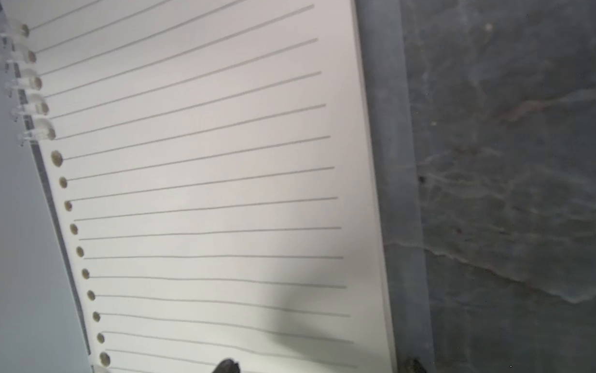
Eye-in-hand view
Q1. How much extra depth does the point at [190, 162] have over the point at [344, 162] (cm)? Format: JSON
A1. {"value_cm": 2.4}

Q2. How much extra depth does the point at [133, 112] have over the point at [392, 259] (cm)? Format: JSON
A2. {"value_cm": 3.3}

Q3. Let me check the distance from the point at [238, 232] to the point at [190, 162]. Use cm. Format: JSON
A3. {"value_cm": 2.8}

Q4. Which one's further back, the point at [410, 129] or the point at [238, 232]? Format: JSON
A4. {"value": "point at [238, 232]"}

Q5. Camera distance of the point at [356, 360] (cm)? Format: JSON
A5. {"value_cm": 10.0}

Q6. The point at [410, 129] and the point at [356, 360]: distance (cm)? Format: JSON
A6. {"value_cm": 6.7}

